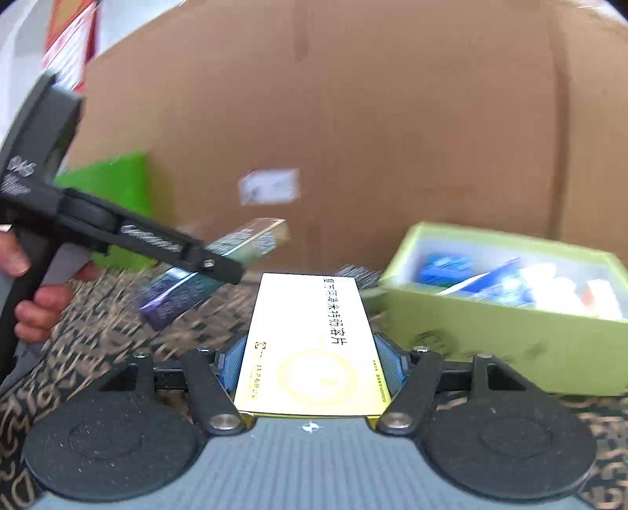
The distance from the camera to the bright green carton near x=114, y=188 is 443 millimeters.
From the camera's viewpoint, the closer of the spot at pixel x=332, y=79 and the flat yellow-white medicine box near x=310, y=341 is the flat yellow-white medicine box near x=310, y=341.
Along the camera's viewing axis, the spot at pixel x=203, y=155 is 411 millimeters out.
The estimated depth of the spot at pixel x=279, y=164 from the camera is 378 millimeters.
